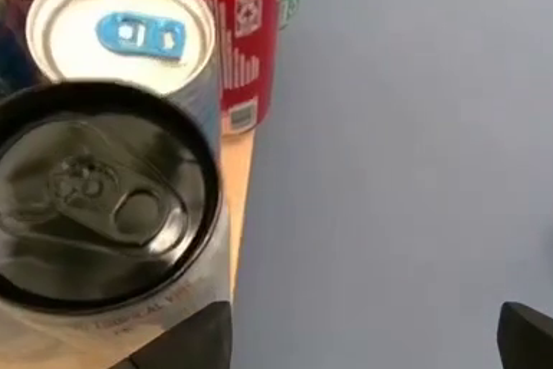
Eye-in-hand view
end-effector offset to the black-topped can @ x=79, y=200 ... Left: 6.3 cm, up: 3.0 cm, back: 0.1 cm
